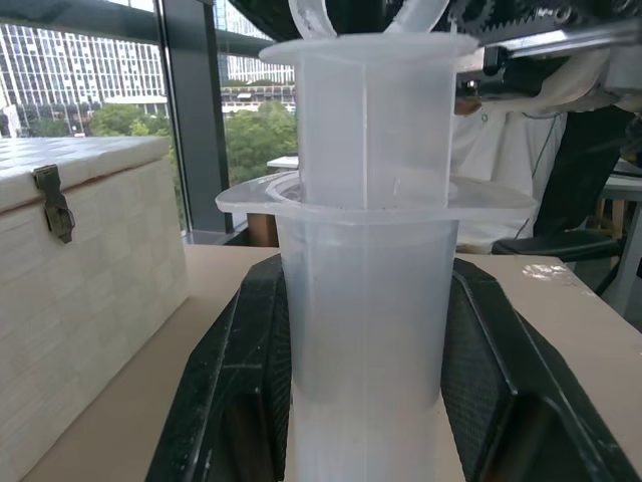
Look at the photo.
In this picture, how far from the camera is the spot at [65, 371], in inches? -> 10.4 inches
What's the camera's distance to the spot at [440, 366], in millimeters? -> 82 millimeters
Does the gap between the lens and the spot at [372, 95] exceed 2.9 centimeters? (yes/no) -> yes
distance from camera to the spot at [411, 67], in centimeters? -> 6.2 centimeters
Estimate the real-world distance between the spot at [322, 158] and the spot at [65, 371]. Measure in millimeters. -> 278 millimeters
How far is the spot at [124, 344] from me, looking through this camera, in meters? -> 0.324 meters
